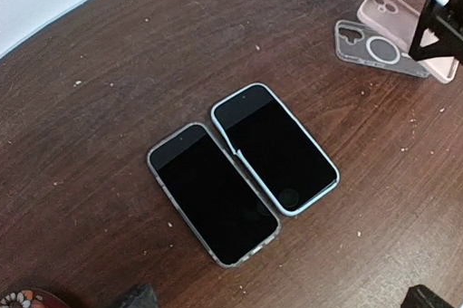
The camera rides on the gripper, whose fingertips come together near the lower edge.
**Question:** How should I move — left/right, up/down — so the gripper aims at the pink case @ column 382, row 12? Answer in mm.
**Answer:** right 134 millimetres, up 103 millimetres

